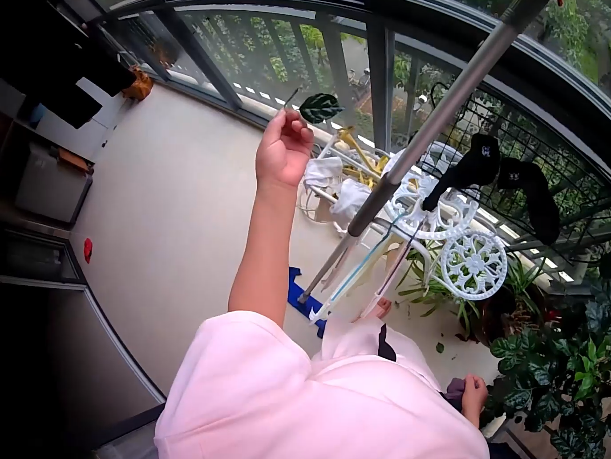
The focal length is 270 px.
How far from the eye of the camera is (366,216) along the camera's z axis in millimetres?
546

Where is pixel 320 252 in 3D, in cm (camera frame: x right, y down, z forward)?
(8.0, 11.5, 140.2)

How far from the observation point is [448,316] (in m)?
1.095

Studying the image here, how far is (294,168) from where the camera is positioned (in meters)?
0.364

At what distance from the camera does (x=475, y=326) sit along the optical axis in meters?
0.919

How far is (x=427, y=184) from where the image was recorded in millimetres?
510

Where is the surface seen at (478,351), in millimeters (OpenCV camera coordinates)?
(785, 564, 980)

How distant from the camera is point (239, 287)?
1.218ft

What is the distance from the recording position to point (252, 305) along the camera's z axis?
36.7 cm

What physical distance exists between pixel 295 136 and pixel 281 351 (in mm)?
285

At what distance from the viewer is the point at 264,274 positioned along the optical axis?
1.185ft

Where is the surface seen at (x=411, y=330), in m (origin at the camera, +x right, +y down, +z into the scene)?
(0.502, 0.486, 1.179)

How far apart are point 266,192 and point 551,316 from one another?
1.029 metres

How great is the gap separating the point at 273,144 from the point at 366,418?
327 mm

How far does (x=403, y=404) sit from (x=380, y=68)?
25.48 inches

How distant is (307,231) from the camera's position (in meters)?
1.398
